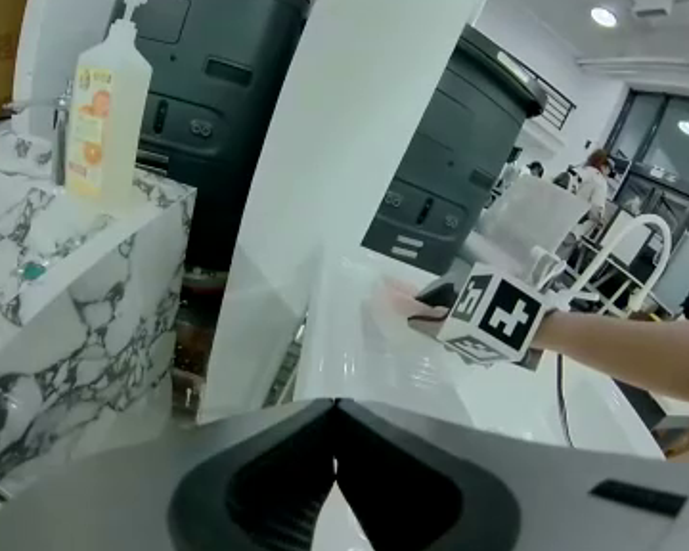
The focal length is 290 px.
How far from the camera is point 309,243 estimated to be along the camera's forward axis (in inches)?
19.91

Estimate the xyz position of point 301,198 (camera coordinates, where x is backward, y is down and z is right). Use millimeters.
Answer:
(-462, -128, -71)

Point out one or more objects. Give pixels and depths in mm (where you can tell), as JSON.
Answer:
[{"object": "pump bottle", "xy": [106, 98], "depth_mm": 267}, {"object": "marble-patterned block", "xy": [0, 291]}]

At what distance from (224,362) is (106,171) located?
492 millimetres

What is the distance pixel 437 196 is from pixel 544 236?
823 mm

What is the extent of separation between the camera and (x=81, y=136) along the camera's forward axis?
287mm

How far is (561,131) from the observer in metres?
5.463

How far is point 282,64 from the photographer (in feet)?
2.061

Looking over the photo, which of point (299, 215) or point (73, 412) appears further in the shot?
point (299, 215)

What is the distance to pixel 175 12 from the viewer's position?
482 mm

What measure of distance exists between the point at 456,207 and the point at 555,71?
23.034 feet

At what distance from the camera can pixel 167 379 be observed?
2.103 ft

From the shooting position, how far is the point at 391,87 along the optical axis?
37.6 cm

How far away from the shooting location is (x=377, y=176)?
0.451 m

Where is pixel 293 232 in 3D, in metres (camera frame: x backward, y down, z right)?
(-0.494, -0.075, -0.088)

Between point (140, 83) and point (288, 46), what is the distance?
473 millimetres

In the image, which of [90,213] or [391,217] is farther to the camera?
[391,217]

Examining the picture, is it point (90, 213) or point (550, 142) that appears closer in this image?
point (90, 213)
